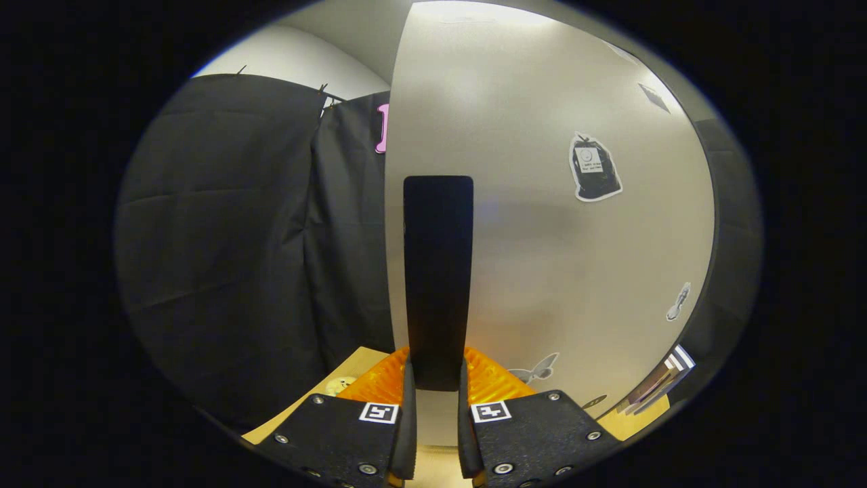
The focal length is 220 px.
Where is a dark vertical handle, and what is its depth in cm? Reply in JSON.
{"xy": [437, 195], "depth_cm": 9.4}
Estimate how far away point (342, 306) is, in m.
0.947
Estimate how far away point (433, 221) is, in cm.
9.5
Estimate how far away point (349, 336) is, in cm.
97.3
